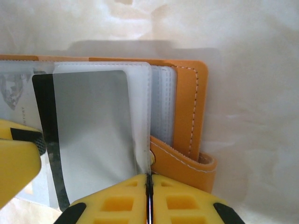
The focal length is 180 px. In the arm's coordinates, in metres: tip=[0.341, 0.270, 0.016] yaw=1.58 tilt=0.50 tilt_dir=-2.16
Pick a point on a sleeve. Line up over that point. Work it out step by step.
Sleeve: pixel (140, 74)
Going straight down, the gripper lands at: (155, 177)
Error right in the picture ≈ 0.000 m
Error up in the picture ≈ 0.053 m
Picture right, in the arm's axes = (cos(yaw), sin(yaw)) = (cos(1.58), sin(1.58)) = (-0.009, 1.000)
Picture up, in the arm's axes = (-sin(yaw), cos(yaw)) = (-1.000, -0.009)
Move = error right * picture right + error up * picture up = 0.000 * (-0.009, 1.000) + 0.053 * (-1.000, -0.009) = (-0.053, 0.000) m
Goal = tip + move = (0.341, 0.270) + (-0.053, 0.000) = (0.288, 0.270) m
Length of the move = sqrt((-0.053)^2 + 0.000^2) = 0.053 m
Lined up to begin with (within 0.02 m)? 0.053 >= 0.02, so no
